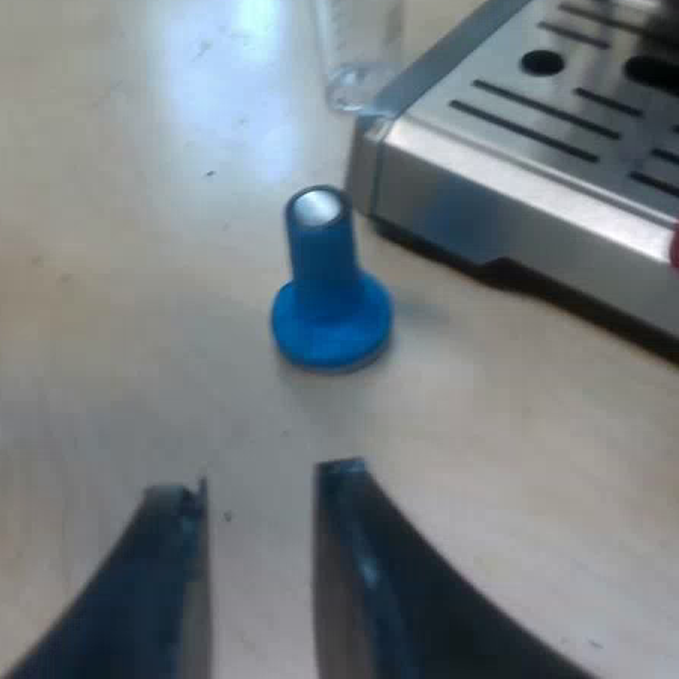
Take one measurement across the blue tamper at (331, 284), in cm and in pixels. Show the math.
Physical size ~ 7.5 cm
Edge pixels: (331, 186), (331, 371)
Apparent size = 371 - 186 = 185 px
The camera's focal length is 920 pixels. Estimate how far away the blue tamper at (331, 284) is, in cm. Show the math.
Distance = focal length * physical size / apparent size = 920 * 7.5 / 185 = 37.3 cm
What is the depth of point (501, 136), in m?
0.362
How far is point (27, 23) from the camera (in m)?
0.589
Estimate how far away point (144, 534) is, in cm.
9.1
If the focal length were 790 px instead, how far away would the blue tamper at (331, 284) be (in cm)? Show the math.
Distance = focal length * physical size / apparent size = 790 * 7.5 / 185 = 32.0 cm
